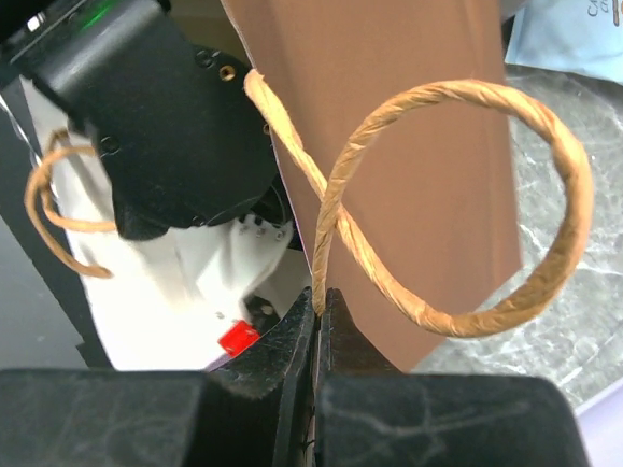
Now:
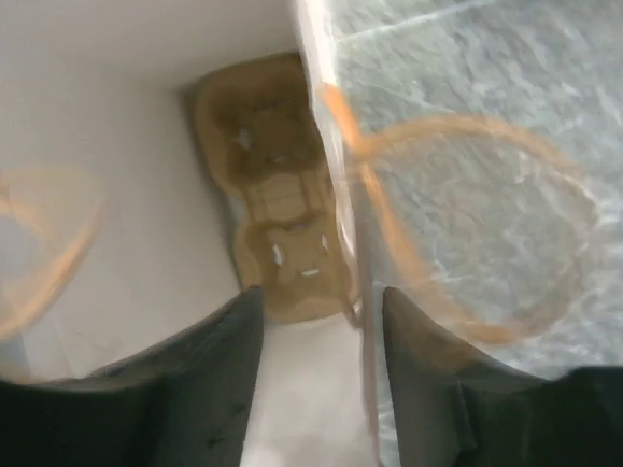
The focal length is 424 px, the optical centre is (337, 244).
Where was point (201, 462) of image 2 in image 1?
on the gripper
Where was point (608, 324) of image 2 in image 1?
[541, 349]
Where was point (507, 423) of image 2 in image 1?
on the gripper
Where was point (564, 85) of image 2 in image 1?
[526, 155]
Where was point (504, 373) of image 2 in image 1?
on the gripper
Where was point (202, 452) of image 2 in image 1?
on the gripper
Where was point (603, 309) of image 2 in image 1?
[538, 336]
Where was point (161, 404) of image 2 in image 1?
on the gripper
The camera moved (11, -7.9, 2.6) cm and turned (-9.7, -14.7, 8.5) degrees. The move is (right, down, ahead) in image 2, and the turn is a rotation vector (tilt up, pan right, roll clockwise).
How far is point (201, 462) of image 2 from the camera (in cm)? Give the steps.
In image 1: it moves with the camera, so can't triangulate
Estimated depth: about 8.3 cm
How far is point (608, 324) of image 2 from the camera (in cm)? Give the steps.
In image 1: (541, 349)
Lens distortion: small
With the camera's turn undone = (541, 349) rotated by (9.7, 14.7, -8.5) degrees = (701, 242)
Parallax in x = 701 - 608 = 93 px
Pixels from centre = 701 - 337 = 364 px
Depth = (focal length * move right - pixels from centre * move ahead) / parallax = (424 * 11 - 364 * 2.6) / 93 = (4664 - 946.4) / 93 = 3717.6 / 93 = 40.0 cm
